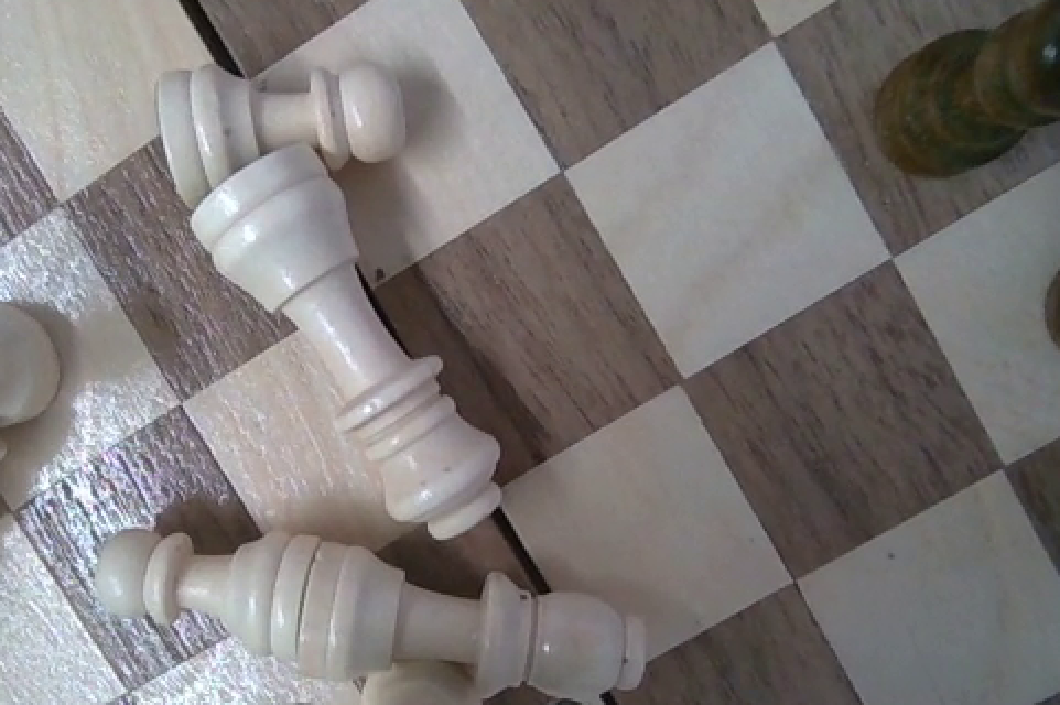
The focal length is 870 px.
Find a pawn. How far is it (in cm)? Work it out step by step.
Location: (219, 122)
Opposite edges: (163, 143), (397, 88)
Span in pixels = √((397 - 163)² + (143 - 88)²) = 240 px
Actual span ≈ 2.8 cm
Distance = focal length × actual span / span in pixels = 870 × 2.8 / 240 = 10.2 cm
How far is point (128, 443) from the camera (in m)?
0.118
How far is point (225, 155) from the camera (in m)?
0.097
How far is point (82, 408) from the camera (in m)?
0.117
